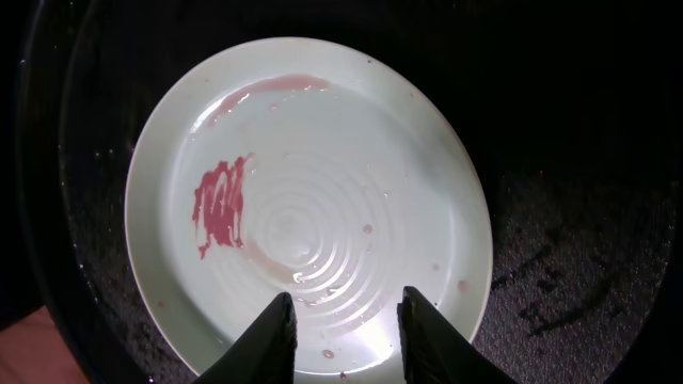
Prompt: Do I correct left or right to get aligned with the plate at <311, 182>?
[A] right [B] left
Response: [B]

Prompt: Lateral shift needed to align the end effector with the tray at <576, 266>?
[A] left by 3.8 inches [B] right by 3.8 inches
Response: [B]

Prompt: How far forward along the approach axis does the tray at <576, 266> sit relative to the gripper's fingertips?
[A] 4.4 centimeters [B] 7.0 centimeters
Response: [A]

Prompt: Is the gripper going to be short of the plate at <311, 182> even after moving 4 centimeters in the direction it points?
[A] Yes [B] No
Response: [A]

